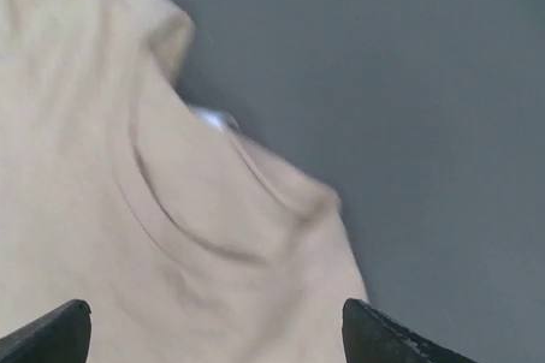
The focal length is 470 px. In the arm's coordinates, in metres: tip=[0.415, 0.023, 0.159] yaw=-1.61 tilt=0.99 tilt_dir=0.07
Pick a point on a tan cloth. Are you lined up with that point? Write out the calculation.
Tan cloth: at (30, 170)
Where the gripper would land if it went straight down: (258, 303)
Gap right in the image ≈ -0.153 m
Gap up in the image ≈ 0.088 m
Image right, in the arm's axes = (cos(yaw), sin(yaw)) = (cos(-1.61), sin(-1.61)) = (-0.039, -0.999)
Image up, in the arm's axes = (-sin(yaw), cos(yaw)) = (0.999, -0.039)
Move = gap right * image right + gap up * image up = -0.153 * (-0.039, -0.999) + 0.088 * (0.999, -0.039) = (0.094, 0.149) m
Goal = tip + move = (0.415, 0.023) + (0.094, 0.149) = (0.509, 0.172) m
Length of the move = sqrt(0.094^2 + 0.149^2) = 0.176 m
Lined up (within 0.02 m)? 0.176 >= 0.02, so no
